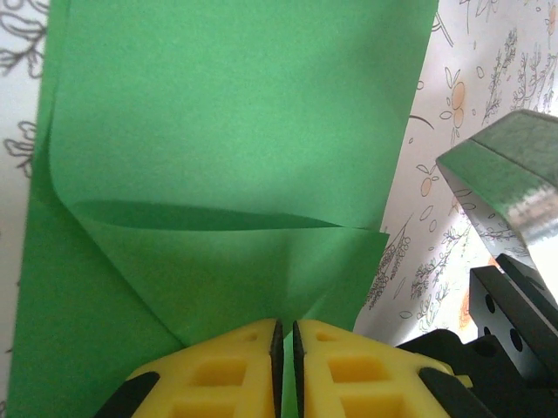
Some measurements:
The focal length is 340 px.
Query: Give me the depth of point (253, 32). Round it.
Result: The depth is 7 cm.
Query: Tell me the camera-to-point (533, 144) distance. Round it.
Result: Maybe 7 cm.
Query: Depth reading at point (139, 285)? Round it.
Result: Around 7 cm.
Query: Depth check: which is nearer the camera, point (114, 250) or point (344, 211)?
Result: Point (114, 250) is nearer.
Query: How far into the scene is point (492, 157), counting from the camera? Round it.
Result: Roughly 7 cm.
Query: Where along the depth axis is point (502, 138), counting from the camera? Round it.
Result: It's roughly 7 cm from the lens.
